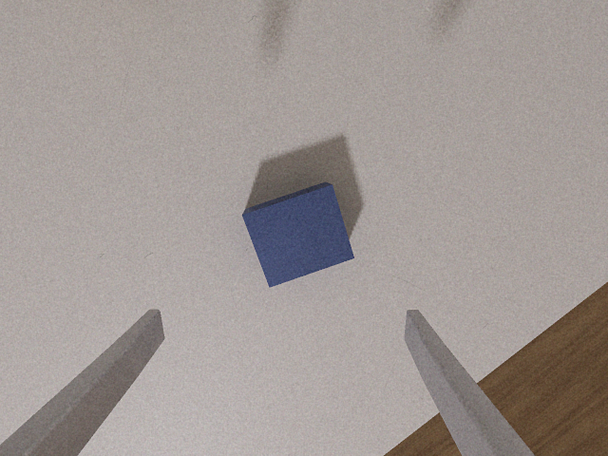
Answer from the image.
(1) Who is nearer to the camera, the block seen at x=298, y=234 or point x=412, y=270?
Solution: For the block seen at x=298, y=234 versus point x=412, y=270, closer to the camera is the block seen at x=298, y=234.
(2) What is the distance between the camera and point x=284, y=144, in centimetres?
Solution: Along the camera's viewing axis, point x=284, y=144 is 18.7 cm out.
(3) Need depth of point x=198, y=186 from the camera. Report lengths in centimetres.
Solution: The camera is separated from point x=198, y=186 by 18.7 cm.
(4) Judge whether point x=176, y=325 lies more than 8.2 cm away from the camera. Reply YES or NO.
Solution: YES.
